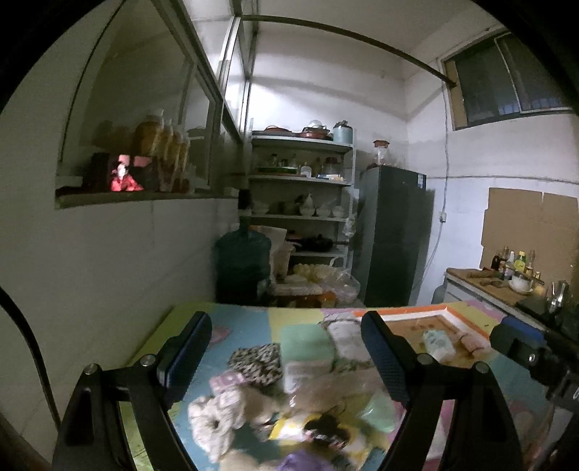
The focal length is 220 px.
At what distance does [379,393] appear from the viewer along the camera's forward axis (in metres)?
0.218

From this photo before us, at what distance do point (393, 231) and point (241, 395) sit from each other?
2.073 m

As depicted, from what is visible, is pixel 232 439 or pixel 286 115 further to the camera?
pixel 286 115

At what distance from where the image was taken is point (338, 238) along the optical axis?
232.1cm

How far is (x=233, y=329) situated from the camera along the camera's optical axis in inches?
16.92

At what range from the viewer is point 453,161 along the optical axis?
5.145ft

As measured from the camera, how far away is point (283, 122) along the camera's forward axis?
2.145 meters

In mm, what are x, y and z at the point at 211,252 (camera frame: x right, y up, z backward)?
(-333, 3, -938)

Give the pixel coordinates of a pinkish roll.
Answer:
(470, 342)

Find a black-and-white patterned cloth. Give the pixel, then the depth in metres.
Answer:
(259,359), 0.315 metres

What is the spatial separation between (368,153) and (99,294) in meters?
2.678

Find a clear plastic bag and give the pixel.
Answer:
(326, 388)

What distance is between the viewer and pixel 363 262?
84.68 inches

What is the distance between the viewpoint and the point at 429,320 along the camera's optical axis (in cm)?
45.9

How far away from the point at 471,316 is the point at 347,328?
1.492 ft

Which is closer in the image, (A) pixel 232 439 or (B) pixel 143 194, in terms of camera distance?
(A) pixel 232 439

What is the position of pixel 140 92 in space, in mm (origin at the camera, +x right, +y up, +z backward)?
(-348, 383, -335)

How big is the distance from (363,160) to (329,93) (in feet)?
3.044

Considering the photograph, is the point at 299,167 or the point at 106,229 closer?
the point at 106,229

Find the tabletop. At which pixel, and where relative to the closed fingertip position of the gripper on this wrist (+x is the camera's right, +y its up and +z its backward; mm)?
[253,326], offset (-70, -119, -315)

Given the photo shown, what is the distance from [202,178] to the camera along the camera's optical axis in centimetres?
105.5
